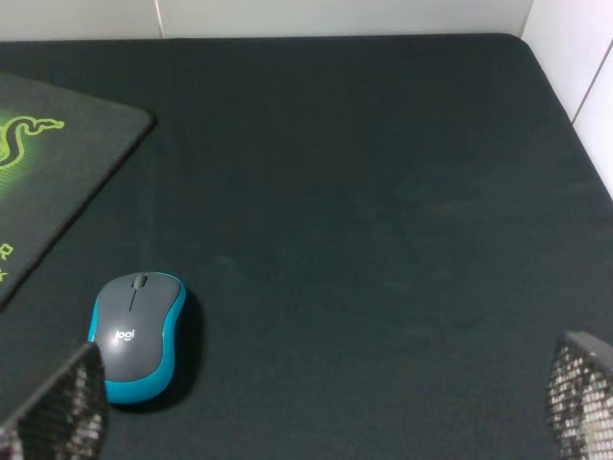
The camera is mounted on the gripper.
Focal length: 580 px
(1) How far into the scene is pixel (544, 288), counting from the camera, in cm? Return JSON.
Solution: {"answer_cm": 43.6}
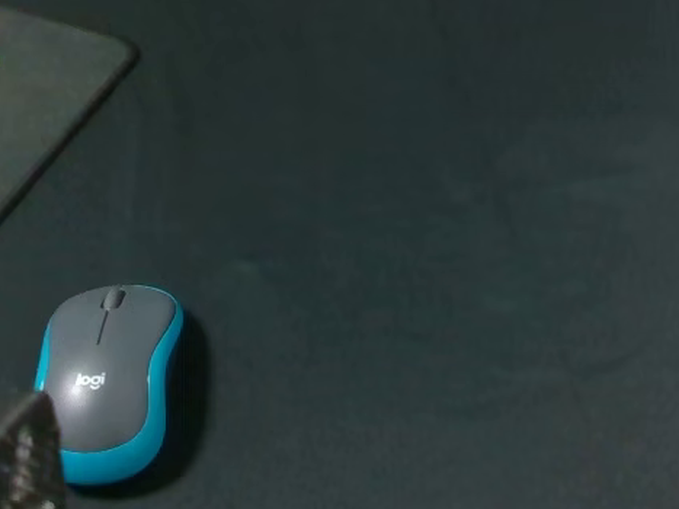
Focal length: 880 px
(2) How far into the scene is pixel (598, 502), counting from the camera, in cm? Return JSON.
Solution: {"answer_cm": 37.2}
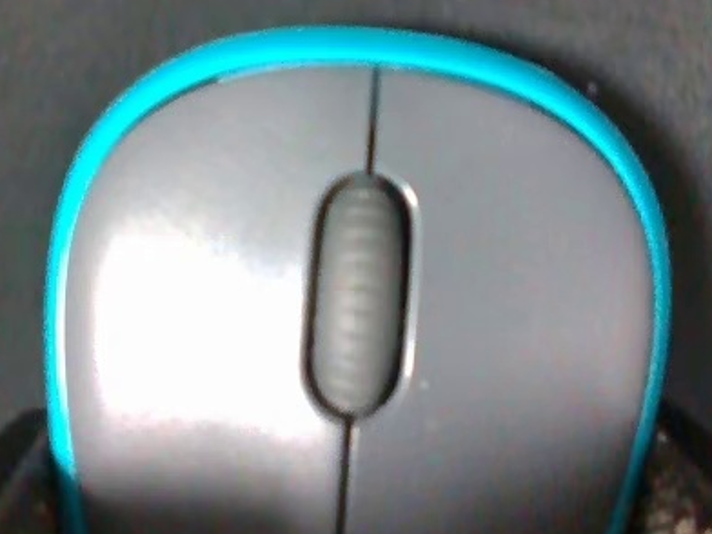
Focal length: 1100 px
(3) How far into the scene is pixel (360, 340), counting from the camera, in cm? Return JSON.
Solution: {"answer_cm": 9.4}
